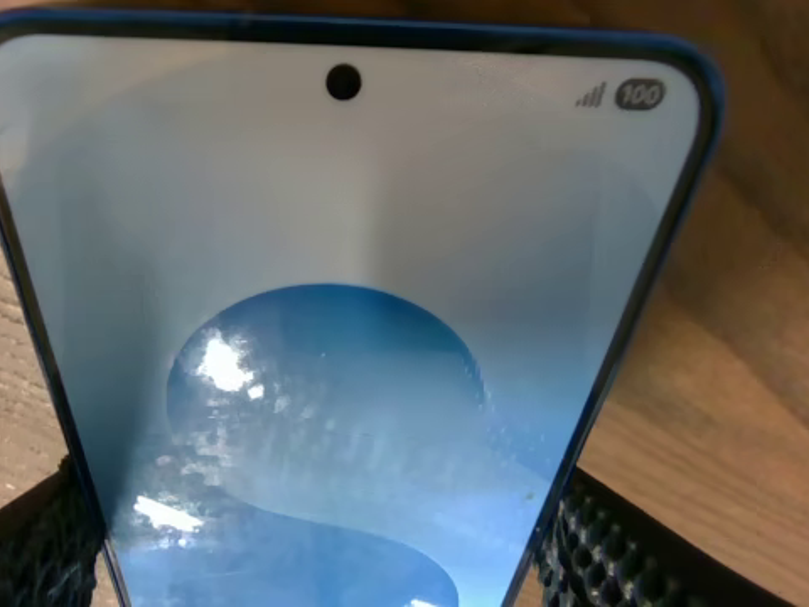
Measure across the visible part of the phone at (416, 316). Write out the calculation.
Physical span ~ 8.3 cm
Edge pixels: (22, 305), (633, 323)
Apparent span = sqrt((633 - 22)**2 + (323 - 305)**2) = 611 px
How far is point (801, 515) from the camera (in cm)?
12.2
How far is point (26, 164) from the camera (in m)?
0.064
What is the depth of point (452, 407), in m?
0.080
